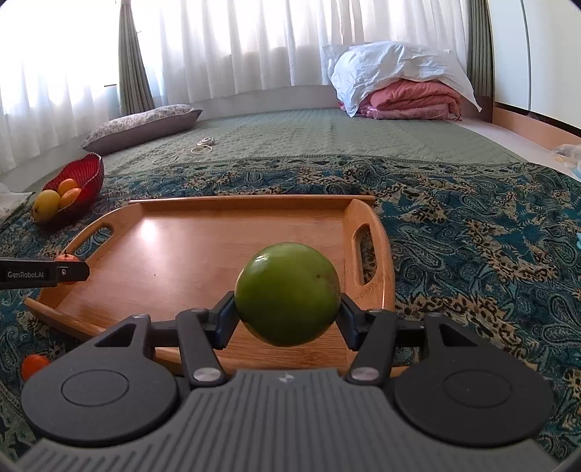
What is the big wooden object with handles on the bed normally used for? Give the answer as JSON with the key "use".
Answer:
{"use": "carrying and serving food or drinks"}
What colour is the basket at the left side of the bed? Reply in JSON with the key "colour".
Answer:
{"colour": "red"}
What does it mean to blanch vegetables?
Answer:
Boil them briefly, then cool them in ice water
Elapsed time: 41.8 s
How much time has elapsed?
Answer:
41.8 s
Measure how far the green apple located at <288, 293> and the surface at <244, 146> are from each other.
Answer:
About 724 millimetres.
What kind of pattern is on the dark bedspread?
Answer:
A swirly floral or paisley pattern
